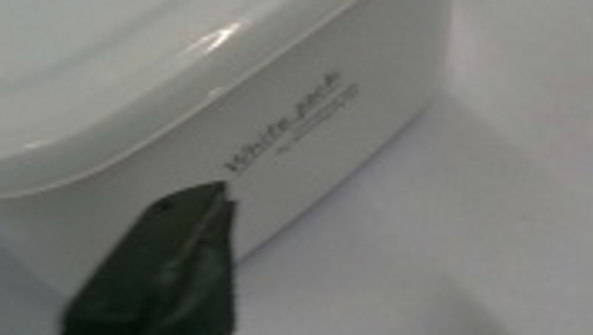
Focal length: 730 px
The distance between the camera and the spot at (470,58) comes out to 7.0 in.
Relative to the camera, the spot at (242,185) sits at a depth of 5.5 in.
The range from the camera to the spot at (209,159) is 5.0 in.
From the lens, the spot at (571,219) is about 5.9 in away.
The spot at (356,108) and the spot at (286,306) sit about 1.7 in from each other.
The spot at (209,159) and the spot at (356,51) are 1.3 in apart.
